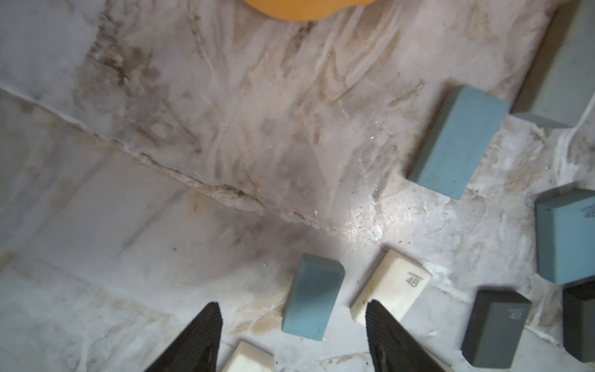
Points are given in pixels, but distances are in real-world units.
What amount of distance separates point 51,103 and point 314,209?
0.134m

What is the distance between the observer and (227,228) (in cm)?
11.3

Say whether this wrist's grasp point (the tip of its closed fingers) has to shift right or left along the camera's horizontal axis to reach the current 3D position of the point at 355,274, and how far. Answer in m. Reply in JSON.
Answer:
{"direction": "right", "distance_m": 0.035}

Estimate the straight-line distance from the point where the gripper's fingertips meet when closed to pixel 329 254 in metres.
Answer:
0.035

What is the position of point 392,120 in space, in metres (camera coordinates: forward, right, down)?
(0.102, 0.048, -0.033)

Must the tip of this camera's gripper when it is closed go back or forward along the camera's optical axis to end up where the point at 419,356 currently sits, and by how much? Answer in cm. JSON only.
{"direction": "back", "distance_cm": 3.3}

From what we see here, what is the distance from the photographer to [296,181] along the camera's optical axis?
10.8cm

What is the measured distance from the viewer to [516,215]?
0.373 ft

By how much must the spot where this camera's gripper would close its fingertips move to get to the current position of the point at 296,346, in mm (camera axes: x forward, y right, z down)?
(36, 2, 39)

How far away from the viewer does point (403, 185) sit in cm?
10.9

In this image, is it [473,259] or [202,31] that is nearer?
[202,31]

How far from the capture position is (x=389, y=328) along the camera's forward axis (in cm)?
7.4

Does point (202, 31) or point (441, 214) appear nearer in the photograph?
point (202, 31)

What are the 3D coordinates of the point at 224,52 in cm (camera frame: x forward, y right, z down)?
(9.4, -3.1, -5.9)

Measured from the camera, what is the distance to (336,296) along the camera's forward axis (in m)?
0.113

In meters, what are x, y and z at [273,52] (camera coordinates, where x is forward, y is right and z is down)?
(0.094, -0.009, -0.060)

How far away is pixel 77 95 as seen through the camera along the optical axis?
9.7 centimetres

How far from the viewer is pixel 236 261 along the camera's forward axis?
0.118 metres

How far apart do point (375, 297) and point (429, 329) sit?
0.166ft

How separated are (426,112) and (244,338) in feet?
0.514

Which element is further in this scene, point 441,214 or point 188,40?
point 441,214

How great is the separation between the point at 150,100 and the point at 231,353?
0.143 metres

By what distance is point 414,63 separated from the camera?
0.096 metres

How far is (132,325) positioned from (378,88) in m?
0.187
